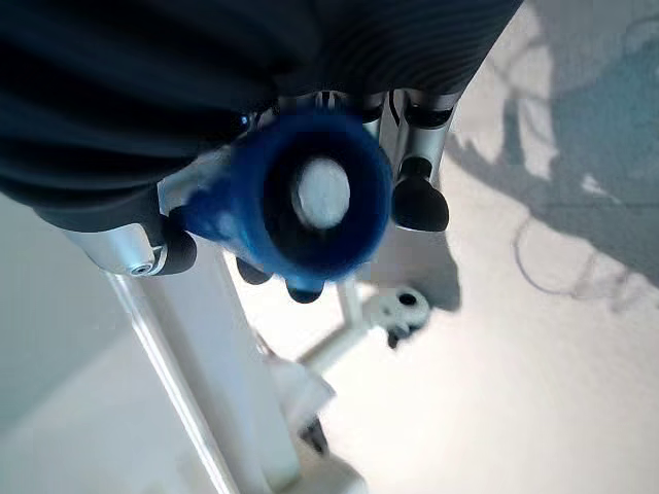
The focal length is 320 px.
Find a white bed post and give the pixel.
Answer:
(197, 360)

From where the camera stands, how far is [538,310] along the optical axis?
1.634ft

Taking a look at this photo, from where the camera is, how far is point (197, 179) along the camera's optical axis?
0.08 m

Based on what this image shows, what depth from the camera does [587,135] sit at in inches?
15.16

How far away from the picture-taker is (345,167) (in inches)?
2.67

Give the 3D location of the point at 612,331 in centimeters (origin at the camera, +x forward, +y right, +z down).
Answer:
(44.1, 40.6, 9.4)

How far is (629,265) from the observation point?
404mm

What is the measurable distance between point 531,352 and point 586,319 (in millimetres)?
102

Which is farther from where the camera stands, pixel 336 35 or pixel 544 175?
pixel 544 175

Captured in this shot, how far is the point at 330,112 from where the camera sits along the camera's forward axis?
6.2 cm

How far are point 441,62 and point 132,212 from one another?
0.263 feet

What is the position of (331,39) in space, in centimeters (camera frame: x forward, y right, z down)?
(6.5, 0.3, -4.5)

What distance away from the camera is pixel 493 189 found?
0.47m

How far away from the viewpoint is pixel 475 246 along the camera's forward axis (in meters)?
0.52

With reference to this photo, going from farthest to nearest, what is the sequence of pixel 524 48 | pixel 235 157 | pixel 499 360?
pixel 499 360
pixel 524 48
pixel 235 157

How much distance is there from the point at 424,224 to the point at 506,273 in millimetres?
467

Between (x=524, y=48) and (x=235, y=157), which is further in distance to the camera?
(x=524, y=48)

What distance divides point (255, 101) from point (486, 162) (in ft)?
1.59
